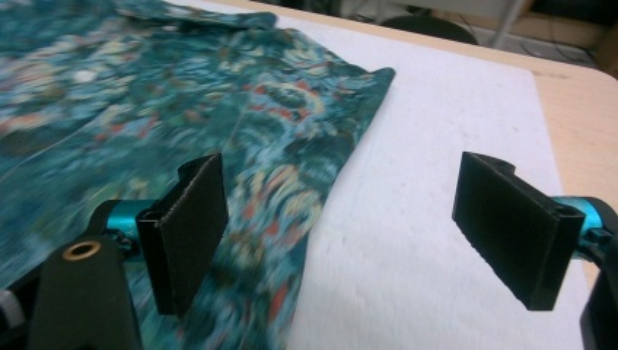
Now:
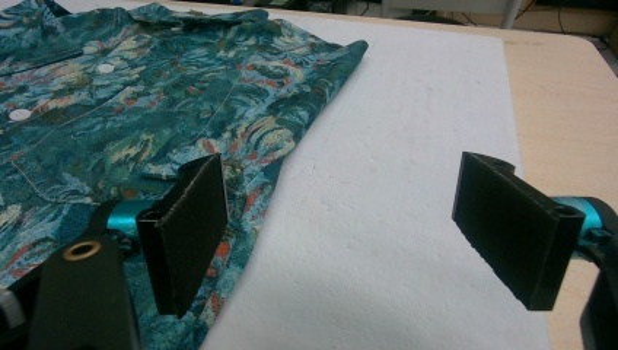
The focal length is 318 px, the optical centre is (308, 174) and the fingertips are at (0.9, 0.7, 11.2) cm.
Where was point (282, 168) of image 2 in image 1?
[308, 244]
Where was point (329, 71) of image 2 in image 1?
[356, 108]
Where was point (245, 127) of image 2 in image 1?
[261, 181]
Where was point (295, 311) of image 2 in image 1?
out of view
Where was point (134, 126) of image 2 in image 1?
[121, 165]
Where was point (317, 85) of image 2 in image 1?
[343, 127]
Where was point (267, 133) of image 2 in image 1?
[290, 196]
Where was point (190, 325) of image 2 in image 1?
out of view
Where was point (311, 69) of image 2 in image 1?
[331, 98]
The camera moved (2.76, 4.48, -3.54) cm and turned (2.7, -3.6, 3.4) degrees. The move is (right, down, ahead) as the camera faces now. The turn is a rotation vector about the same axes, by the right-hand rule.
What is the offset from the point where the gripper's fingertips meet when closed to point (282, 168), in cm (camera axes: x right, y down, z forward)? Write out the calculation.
In image 1: (308, 244)
Lens distortion: small
With the camera's turn undone = (308, 244) rotated by (-2.7, 3.6, -3.4) degrees = (333, 259)
Shift in y = 259 - 168 = 91 px
Pixels from centre = 259 - 174 = 85 px
Depth = (focal length * move down - pixels from centre * move ahead) / shift = (318 * 4.48 - 85 * (-3.54)) / 91 = (1424.64 - (-300.9)) / 91 = 1725.54 / 91 = 19.0 cm
Right of the camera = (x - centre x) * depth / focal length = (282 - 308) * 19.0 / 318 = -1.6 cm
Down from the camera = (y - centre y) * depth / focal length = (168 - 174) * 19.0 / 318 = -0.4 cm
Offset = (right, down, depth) - fingertips = (-1.6, -0.4, 19.0) - (0.9, 0.7, 11.2) = (-2.5, -1.1, 7.8) cm
Between the fingers? no
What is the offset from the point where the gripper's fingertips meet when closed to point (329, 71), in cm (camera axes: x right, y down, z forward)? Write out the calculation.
In image 1: (356, 108)
Lens distortion: small
With the camera's turn undone = (356, 108) rotated by (-2.7, 3.6, -3.4) degrees = (373, 120)
Shift in y = 120 - 71 = 49 px
Pixels from centre = 120 - 174 = -54 px
Depth = (focal length * move down - pixels from centre * move ahead) / shift = (318 * 4.48 - (-54) * (-3.54)) / 49 = (1424.64 - 191.16) / 49 = 1233.48 / 49 = 25.2 cm
Right of the camera = (x - centre x) * depth / focal length = (329 - 308) * 25.2 / 318 = 1.7 cm
Down from the camera = (y - centre y) * depth / focal length = (71 - 174) * 25.2 / 318 = -8.2 cm
Offset = (right, down, depth) - fingertips = (1.7, -8.2, 25.2) - (0.9, 0.7, 11.2) = (0.8, -8.9, 14.0) cm
Between the fingers? no
